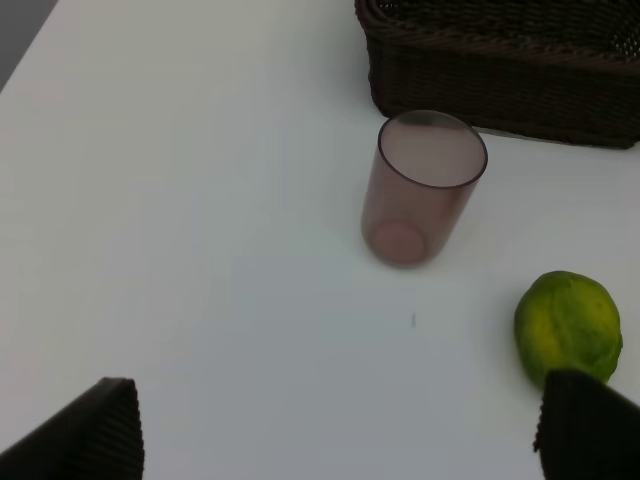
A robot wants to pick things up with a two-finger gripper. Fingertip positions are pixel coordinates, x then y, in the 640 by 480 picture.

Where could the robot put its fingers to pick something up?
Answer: [[355, 157], [489, 201]]

